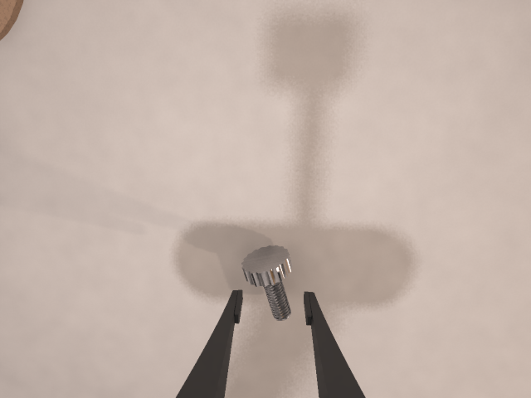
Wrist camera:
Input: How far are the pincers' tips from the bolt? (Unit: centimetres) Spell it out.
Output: one centimetre
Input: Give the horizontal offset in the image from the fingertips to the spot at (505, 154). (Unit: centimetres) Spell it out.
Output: right by twelve centimetres
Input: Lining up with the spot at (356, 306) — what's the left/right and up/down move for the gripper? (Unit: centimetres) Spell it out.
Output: right by six centimetres, down by three centimetres
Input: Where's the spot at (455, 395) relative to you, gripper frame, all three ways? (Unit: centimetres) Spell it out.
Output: right by fourteen centimetres, down by eleven centimetres, forward by three centimetres
